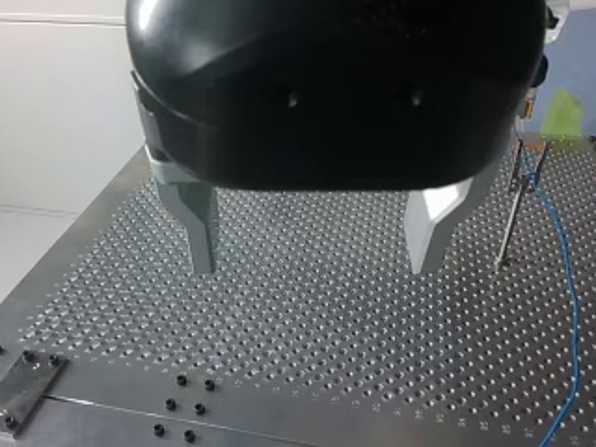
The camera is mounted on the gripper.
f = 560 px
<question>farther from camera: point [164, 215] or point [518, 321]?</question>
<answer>The more distant is point [164, 215].</answer>
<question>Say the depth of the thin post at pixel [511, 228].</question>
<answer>Roughly 28.1 inches from the viewpoint.</answer>
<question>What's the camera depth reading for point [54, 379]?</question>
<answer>About 22.4 inches from the camera.</answer>
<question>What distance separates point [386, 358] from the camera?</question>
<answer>Approximately 23.7 inches.</answer>
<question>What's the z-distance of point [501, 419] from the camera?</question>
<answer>I'd say 21.3 inches.</answer>
